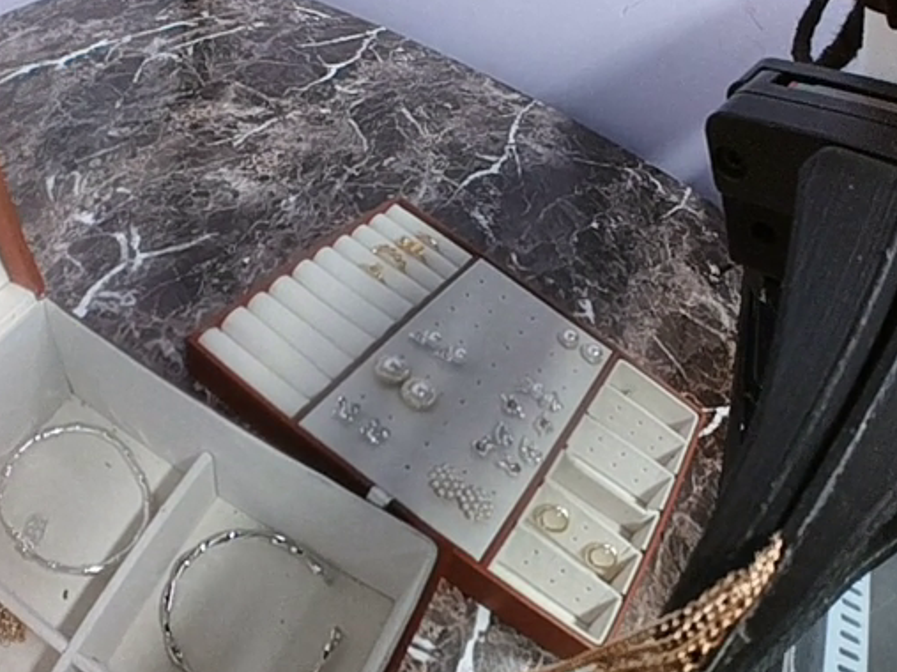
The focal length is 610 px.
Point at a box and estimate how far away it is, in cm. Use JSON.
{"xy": [521, 379], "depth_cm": 28.3}
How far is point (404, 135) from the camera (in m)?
0.42
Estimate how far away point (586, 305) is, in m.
0.37
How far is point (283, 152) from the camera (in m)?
0.36
